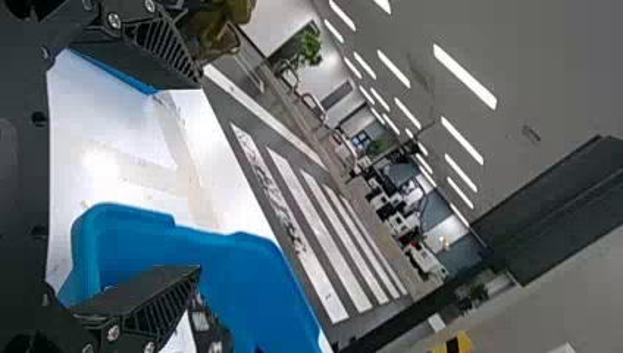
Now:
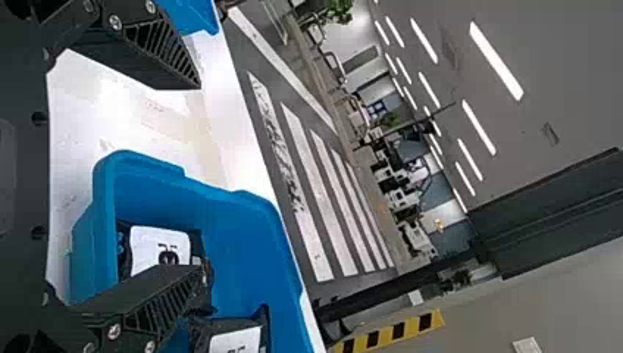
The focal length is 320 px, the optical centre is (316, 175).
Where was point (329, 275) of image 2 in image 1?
[344, 314]
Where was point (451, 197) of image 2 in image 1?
[450, 213]
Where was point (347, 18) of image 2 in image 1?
[318, 60]
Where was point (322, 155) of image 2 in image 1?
[315, 192]
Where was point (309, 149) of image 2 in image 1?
[301, 188]
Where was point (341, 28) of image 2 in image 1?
[313, 70]
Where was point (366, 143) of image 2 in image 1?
[357, 174]
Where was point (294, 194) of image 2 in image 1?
[294, 236]
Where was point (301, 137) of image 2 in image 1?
[292, 178]
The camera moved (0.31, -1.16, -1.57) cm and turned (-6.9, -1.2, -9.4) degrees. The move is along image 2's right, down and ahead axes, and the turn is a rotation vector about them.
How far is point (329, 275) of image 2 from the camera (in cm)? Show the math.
Match in image 1: (344, 314)
Lens distortion: small
Corrected for the turn = (344, 314) rotated by (6.9, 1.2, 9.4) degrees = (330, 274)
Shift in x = 330 - 329 = 1 px, too small to triangulate
Depth ≈ 287.7 cm
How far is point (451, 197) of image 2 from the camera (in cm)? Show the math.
Match in image 1: (450, 213)
Lens distortion: small
Corrected for the turn = (450, 213) rotated by (6.9, 1.2, 9.4) degrees = (452, 196)
Shift in x = 452 - 451 = 1 px, too small to triangulate
Depth ≈ 853.0 cm
